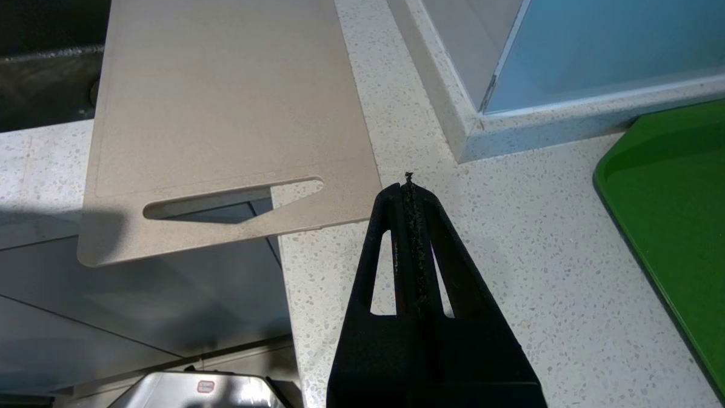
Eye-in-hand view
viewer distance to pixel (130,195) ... 13.7 inches
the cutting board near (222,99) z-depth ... 15.8 inches
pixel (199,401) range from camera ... 33.2 inches
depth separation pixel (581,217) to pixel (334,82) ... 2.8 inches
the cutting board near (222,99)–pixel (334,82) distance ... 4.5 inches
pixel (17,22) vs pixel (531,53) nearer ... Pixel (531,53)
